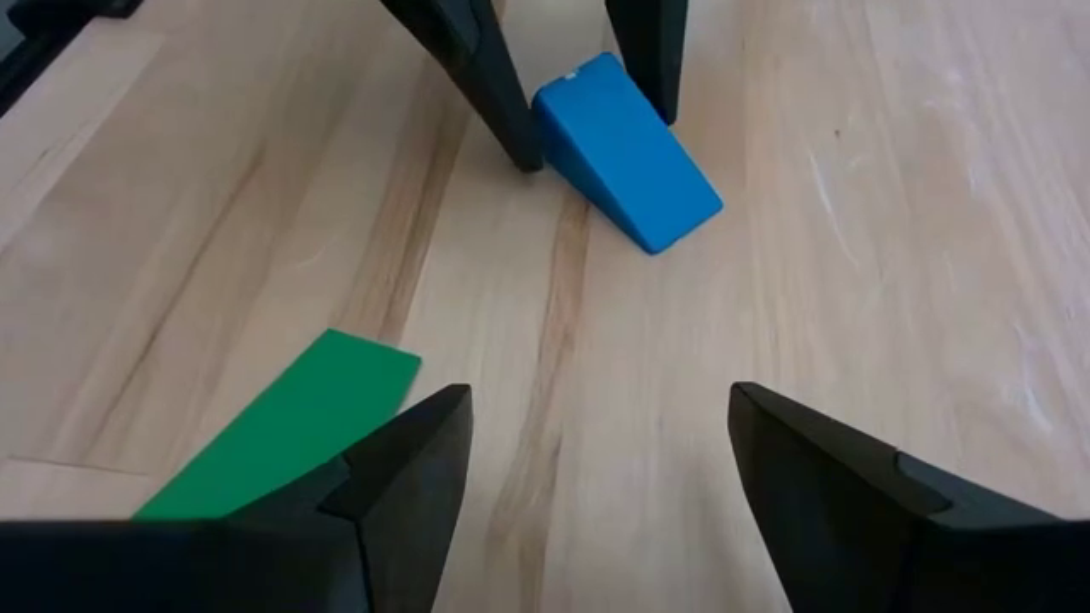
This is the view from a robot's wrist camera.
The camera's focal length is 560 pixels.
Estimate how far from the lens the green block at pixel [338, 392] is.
137 mm
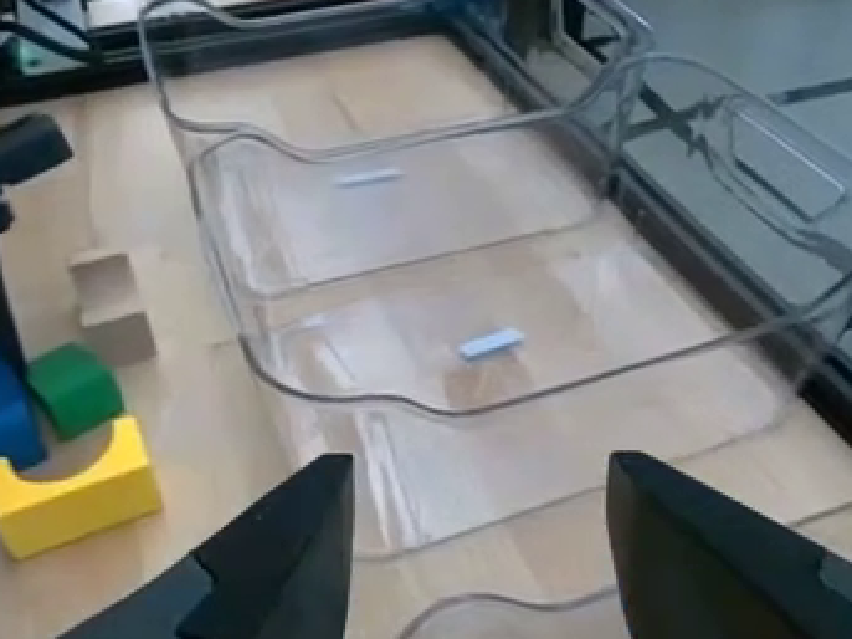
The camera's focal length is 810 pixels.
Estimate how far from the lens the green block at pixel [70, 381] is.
354 mm
